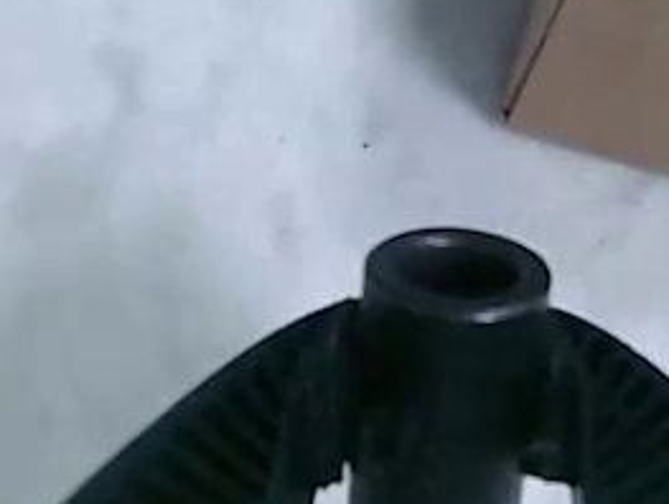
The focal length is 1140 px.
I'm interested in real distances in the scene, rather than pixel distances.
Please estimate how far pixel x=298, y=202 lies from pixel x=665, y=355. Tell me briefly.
About 2.7 in, straight-line.

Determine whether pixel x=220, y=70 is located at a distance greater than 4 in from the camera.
Yep.

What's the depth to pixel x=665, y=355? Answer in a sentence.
I'd estimate 7.5 in.

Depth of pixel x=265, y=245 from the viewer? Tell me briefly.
7.6 in or so.

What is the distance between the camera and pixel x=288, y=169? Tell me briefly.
Maybe 7.8 in.

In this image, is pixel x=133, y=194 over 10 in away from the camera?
Nope.

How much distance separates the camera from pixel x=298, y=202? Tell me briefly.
Close to 7.7 in.

